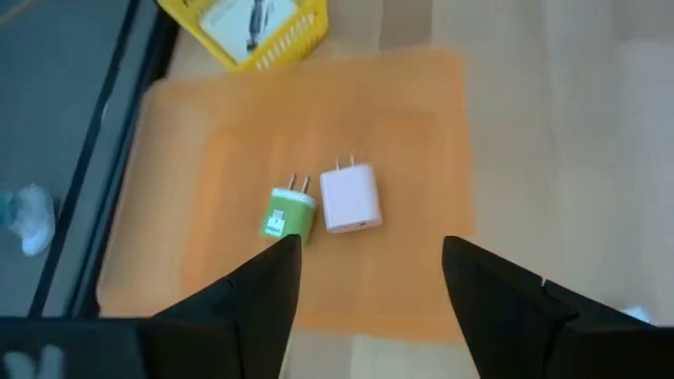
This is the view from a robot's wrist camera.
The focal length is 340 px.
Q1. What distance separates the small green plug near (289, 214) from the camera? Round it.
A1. It's about 25 cm away.

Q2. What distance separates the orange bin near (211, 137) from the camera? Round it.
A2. It's about 33 cm away.

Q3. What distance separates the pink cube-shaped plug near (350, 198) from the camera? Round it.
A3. It's about 25 cm away.

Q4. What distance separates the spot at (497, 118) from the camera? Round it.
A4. It's about 26 cm away.

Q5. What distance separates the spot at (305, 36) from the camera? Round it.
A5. It's about 31 cm away.

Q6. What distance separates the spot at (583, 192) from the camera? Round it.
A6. It's about 23 cm away.

